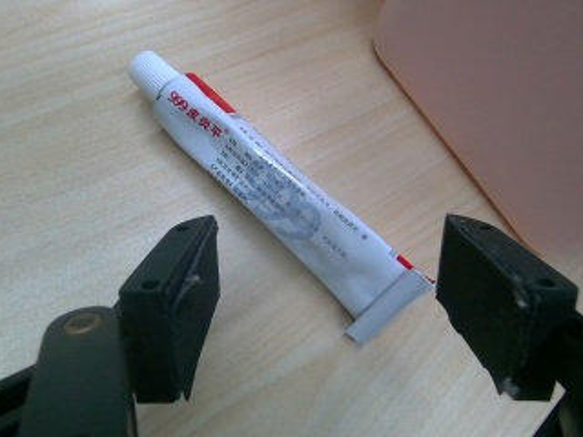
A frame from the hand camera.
* **the surface at 188,162 distance from lens:** 14.9cm
* **nearest to cam (the surface at 71,90|the surface at 460,115):** The surface at 71,90
* **less depth (the surface at 514,148 vs the surface at 365,403):** The surface at 365,403
* **the surface at 208,186 / the surface at 365,403 distance:** 9.7cm
